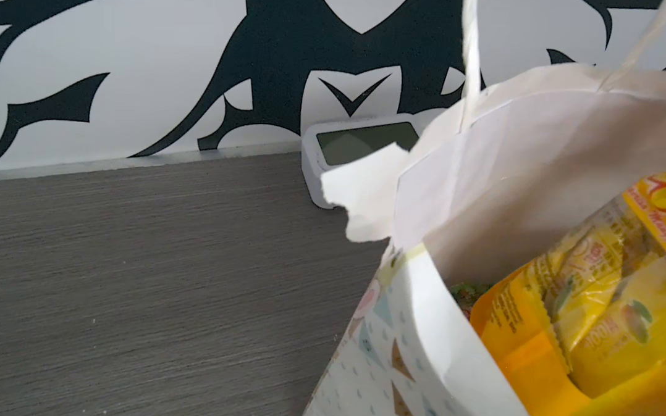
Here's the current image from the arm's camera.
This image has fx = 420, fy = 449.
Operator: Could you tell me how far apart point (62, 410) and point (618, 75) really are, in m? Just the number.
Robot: 0.396
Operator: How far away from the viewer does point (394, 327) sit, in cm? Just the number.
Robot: 12.3
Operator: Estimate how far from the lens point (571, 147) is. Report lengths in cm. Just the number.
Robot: 18.9
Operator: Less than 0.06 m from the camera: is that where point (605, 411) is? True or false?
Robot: False.
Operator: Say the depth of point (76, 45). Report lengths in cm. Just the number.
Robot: 38.3
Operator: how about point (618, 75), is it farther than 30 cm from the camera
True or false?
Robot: False.
